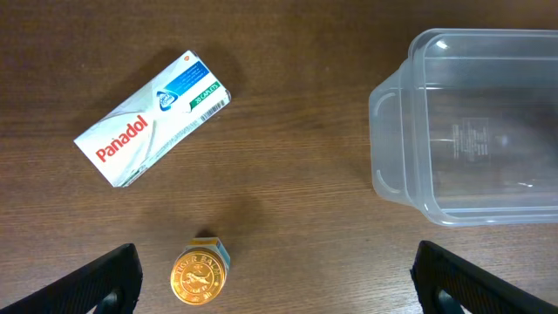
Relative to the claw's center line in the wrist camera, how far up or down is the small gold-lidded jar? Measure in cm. In the gripper frame, the small gold-lidded jar's up/down displacement from the approach line is 9.0cm down.
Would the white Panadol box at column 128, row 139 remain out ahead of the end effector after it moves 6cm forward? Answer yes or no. Yes
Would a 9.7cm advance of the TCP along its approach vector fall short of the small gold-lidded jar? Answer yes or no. No
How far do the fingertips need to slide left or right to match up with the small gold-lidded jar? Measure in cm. Centering the tool tip on the small gold-lidded jar calls for a sideways translation of 5.6cm to the left.
